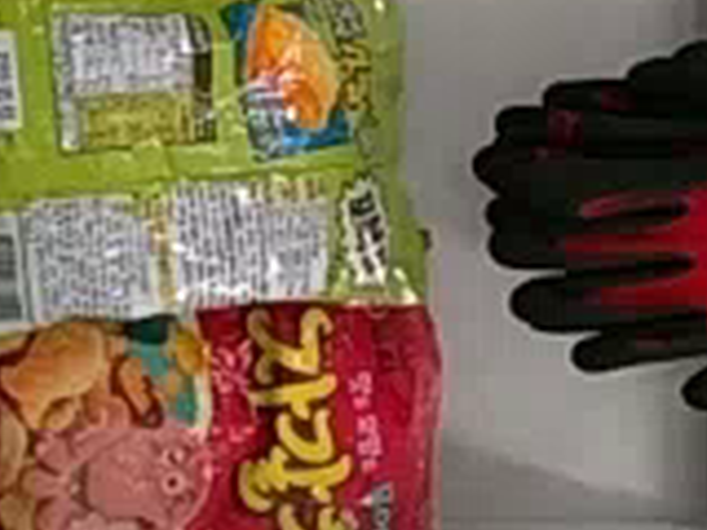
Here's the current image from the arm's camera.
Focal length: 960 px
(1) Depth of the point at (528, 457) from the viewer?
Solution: 51.5 centimeters
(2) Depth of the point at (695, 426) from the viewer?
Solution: 50.7 centimeters
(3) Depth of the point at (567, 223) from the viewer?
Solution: 38.3 centimeters
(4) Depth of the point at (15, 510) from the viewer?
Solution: 40.1 centimeters
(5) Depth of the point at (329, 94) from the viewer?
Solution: 41.8 centimeters
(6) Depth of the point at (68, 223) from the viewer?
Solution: 36.8 centimeters
